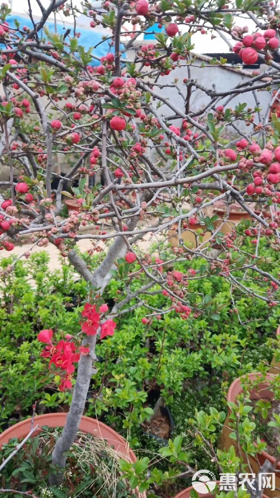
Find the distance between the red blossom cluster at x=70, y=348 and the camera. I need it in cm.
71.9
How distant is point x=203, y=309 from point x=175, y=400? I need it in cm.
51.1
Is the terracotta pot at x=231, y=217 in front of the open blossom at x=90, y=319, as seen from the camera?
no
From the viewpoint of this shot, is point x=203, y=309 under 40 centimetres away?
no
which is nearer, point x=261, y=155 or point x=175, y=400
point x=261, y=155
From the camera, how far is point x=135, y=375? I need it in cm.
106.6
